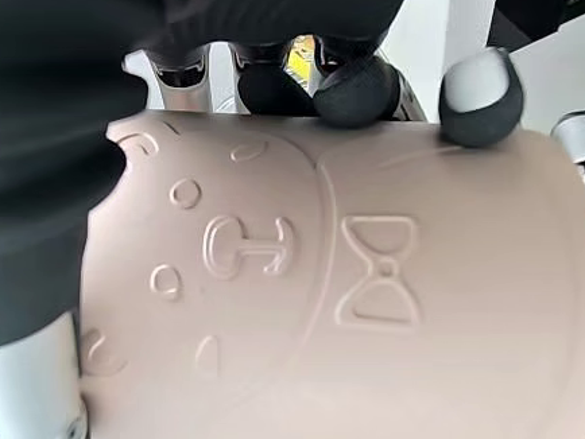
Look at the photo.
- How far from the camera would you say the point at <514, 257> is (inches)? Number only.
= 3.6
- How far away does the point at <341, 152> sit from the point where this was shot (inches)? Number only.
= 3.9
- Range to the point at <245, 391> (inches)? Number only.
= 3.4
- How far from the camera would you say the point at <306, 247> is (inches)? Number only.
= 3.5
- Please tell me the depth of the point at <200, 381> as seen from the camera. Give it in inches. Number only.
= 3.4
- How long would a straight line from the point at <245, 391> to the point at <200, 381> be (inches)? Number only.
= 0.4
